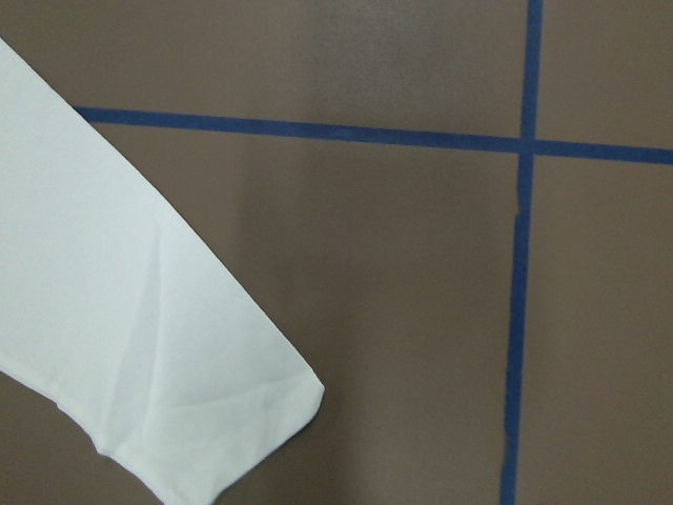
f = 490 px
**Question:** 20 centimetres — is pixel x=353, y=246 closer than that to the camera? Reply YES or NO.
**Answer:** NO.

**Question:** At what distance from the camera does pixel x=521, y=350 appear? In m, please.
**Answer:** About 0.308 metres from the camera.

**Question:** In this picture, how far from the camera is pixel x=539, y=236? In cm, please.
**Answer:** That's 31.2 centimetres.

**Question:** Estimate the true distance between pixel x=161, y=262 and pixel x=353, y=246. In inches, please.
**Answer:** That's roughly 5.0 inches.

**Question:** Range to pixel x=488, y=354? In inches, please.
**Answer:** 12.1 inches, roughly.

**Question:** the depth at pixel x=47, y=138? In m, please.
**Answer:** About 0.326 metres from the camera.

